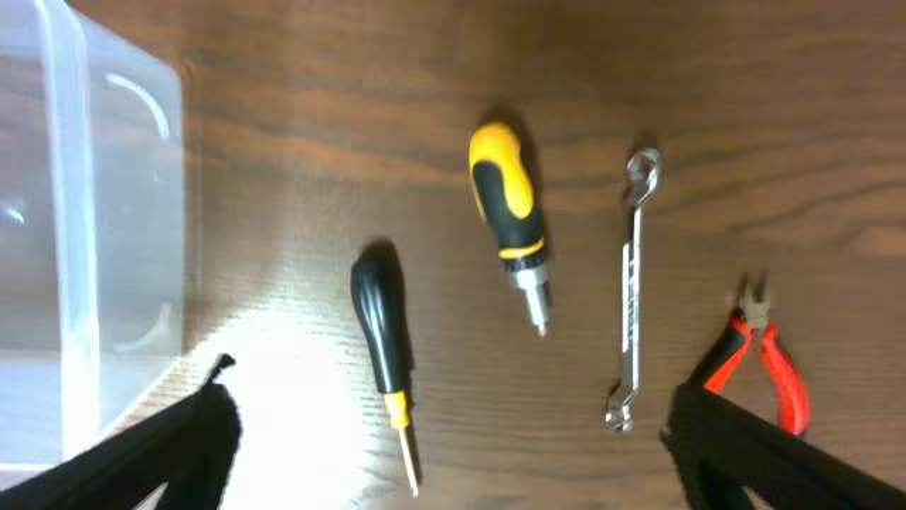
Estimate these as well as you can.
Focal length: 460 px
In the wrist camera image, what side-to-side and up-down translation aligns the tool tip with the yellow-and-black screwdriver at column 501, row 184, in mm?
25 to the right / 8 up
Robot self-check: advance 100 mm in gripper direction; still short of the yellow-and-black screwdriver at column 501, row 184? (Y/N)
Y
